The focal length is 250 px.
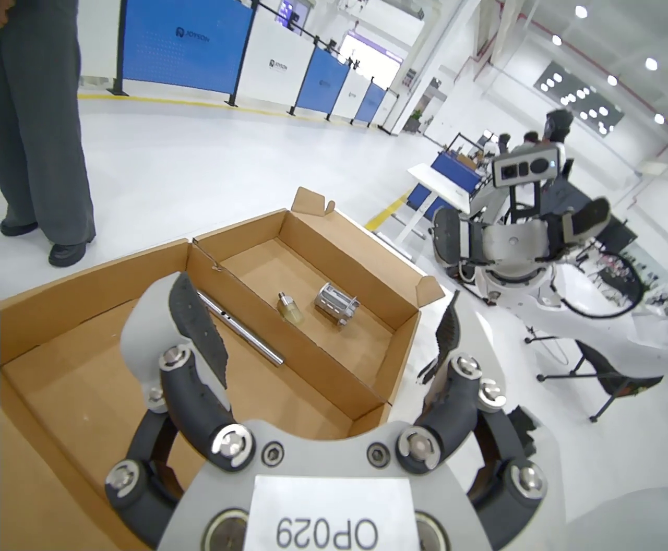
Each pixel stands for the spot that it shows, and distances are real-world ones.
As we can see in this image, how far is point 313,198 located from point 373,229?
192.1cm

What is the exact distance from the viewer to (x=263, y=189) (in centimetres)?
200.5

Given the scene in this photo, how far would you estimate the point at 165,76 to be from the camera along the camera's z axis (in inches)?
90.04

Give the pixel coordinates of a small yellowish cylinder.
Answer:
[291, 307]

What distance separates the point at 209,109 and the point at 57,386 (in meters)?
3.35

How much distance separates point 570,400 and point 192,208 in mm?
3191

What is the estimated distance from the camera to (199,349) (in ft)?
0.27

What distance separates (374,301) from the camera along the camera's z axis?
0.47 meters

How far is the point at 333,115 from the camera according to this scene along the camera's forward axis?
15.662ft

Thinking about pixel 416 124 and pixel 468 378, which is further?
pixel 416 124

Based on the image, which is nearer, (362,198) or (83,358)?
(83,358)

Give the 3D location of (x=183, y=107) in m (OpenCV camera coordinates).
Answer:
(-1.447, -1.782, 2.447)

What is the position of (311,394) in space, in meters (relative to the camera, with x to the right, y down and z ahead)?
(-0.017, 0.142, 0.313)

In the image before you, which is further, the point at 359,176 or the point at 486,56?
the point at 486,56

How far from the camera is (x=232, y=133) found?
97.95 inches

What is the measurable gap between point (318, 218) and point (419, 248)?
223.0 cm

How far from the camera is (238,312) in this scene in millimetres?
328

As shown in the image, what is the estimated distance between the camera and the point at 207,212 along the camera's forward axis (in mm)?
1517

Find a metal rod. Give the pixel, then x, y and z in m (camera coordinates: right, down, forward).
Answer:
[241, 328], at (-0.108, 0.061, 0.322)
